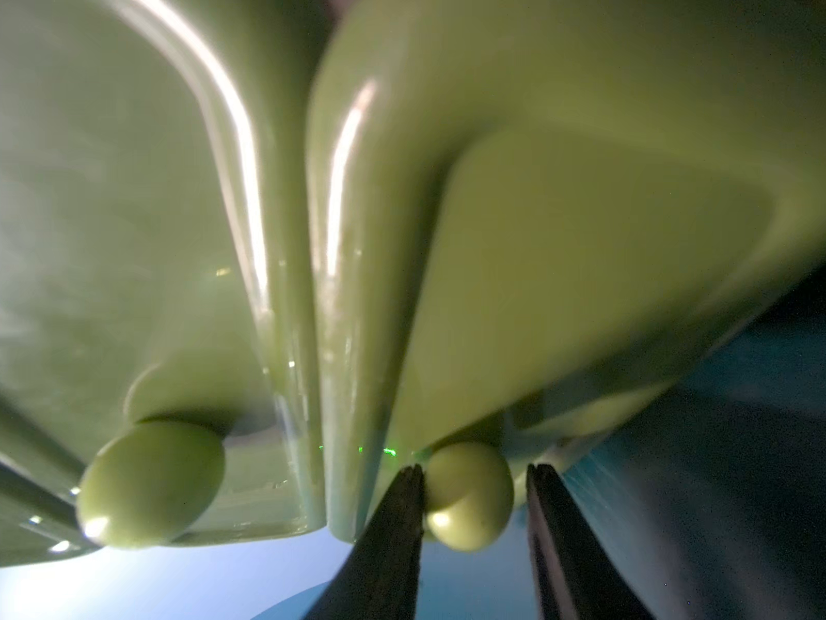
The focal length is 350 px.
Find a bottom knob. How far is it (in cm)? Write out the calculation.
Location: (467, 501)
Edges: (426, 496), (514, 497)
Apparent size = sqrt((514 - 426)**2 + (497 - 496)**2) = 88 px
Actual size ~ 2.0 cm
Distance = focal length * actual size / apparent size = 350 * 2.0 / 88 = 8.0 cm
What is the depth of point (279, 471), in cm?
10.6
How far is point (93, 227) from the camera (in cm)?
4.6
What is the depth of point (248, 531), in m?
0.142
